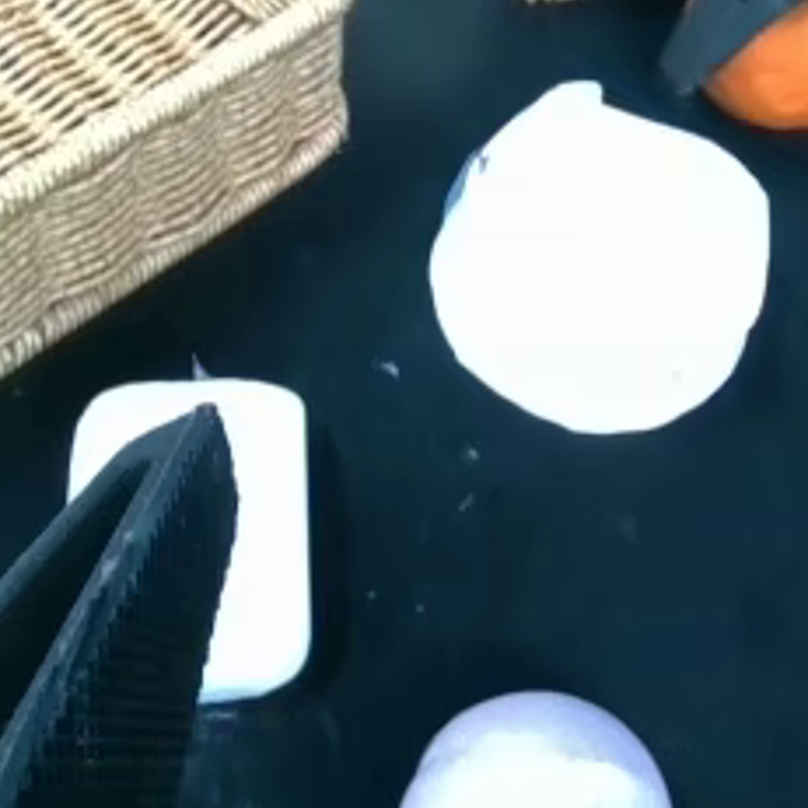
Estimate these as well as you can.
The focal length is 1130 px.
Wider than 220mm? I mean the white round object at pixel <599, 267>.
no
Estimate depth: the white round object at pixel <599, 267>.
338mm.
